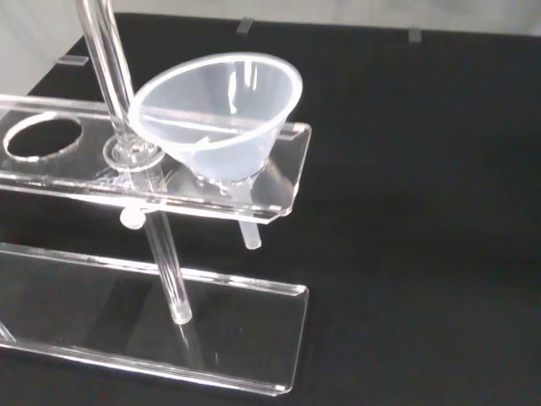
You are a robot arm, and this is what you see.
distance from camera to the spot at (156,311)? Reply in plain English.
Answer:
In this image, the depth of the spot at (156,311) is roughly 17 inches.
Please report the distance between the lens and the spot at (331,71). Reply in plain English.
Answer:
The spot at (331,71) appears at a camera distance of 28 inches.
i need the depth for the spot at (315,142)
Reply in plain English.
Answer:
The z-distance from the camera to the spot at (315,142) is 24 inches.
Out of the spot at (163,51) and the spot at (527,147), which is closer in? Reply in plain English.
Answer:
Of the spot at (163,51) and the spot at (527,147), the lower depth value goes to the spot at (527,147).
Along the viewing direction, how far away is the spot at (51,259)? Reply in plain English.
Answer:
The camera is separated from the spot at (51,259) by 19 inches.
